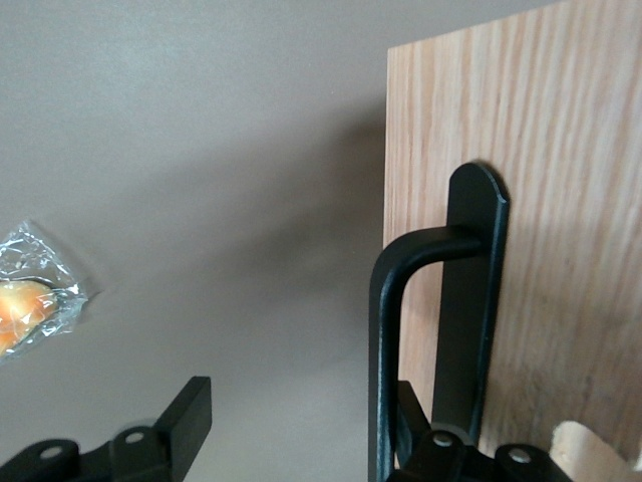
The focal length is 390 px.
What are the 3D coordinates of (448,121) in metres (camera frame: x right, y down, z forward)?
(0.047, -0.047, 0.146)

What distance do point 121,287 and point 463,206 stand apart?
319mm

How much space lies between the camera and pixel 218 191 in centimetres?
33.9

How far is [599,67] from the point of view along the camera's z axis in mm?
93

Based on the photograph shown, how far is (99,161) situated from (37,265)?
0.341 ft

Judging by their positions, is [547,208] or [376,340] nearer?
[547,208]

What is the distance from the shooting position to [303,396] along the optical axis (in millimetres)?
443

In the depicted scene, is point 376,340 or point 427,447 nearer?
point 427,447

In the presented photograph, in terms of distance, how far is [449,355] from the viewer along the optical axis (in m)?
0.158

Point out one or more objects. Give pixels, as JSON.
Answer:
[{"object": "black wire handle", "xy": [385, 302]}]

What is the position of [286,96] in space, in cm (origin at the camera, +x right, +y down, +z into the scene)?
(-3.1, -12.5, 32.4)

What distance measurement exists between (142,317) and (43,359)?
3.81 inches

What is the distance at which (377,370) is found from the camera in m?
0.133

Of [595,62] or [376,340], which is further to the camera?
[376,340]

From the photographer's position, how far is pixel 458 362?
0.499 feet

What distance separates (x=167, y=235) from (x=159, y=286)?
51mm

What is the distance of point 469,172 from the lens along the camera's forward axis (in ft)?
0.436

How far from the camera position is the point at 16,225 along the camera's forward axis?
312mm
